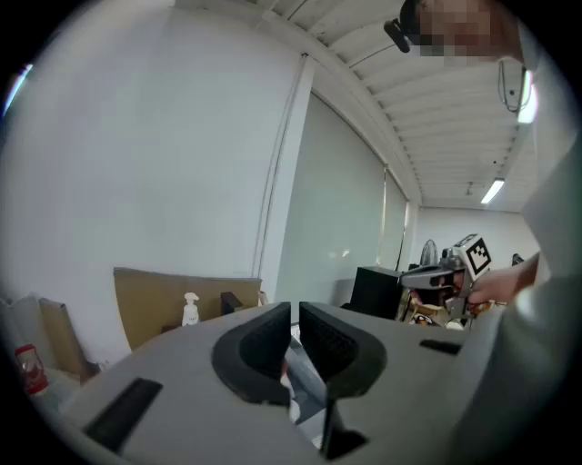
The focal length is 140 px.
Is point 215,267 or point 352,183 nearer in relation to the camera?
point 215,267

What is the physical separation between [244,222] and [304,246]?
0.57m

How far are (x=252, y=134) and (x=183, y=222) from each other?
1.590 ft

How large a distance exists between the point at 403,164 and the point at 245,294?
9.913 feet

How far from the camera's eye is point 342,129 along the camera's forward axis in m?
1.19

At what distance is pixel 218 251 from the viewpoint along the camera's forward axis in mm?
509

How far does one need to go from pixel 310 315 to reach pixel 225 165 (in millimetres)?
606

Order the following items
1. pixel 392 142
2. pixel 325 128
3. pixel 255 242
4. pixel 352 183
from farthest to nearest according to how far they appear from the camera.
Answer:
pixel 392 142
pixel 352 183
pixel 325 128
pixel 255 242

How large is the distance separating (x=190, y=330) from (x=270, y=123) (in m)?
0.82

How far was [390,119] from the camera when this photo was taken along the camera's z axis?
127.4 cm

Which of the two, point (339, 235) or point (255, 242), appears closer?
point (255, 242)

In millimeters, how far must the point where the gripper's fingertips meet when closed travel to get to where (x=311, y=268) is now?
1025

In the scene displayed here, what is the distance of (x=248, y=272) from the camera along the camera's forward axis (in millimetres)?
588

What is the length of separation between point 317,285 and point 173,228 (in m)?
1.11

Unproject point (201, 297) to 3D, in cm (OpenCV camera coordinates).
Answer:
(-35.7, 24.9, 44.1)

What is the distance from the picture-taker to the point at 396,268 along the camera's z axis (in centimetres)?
288.9

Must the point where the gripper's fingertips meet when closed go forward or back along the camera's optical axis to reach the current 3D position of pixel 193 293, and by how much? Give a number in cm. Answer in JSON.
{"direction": "forward", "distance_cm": 26.7}

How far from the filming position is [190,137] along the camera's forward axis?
39.8cm

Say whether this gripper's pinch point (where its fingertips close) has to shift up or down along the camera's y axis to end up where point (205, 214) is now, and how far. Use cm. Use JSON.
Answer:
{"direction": "up", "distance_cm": 12.4}

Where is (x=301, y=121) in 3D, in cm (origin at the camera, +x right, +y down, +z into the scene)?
(4.2, -65.2, 66.7)

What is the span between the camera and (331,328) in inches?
2.64

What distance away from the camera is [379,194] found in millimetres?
1791

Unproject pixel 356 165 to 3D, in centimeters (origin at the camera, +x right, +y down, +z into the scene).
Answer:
(68.4, -74.9, 135.8)

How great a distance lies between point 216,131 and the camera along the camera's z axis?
1.489ft

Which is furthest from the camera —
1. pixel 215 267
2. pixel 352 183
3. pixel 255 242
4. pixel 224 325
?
pixel 352 183

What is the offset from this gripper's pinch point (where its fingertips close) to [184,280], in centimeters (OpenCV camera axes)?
(-41.3, 12.1, 30.1)

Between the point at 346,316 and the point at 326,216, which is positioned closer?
the point at 346,316
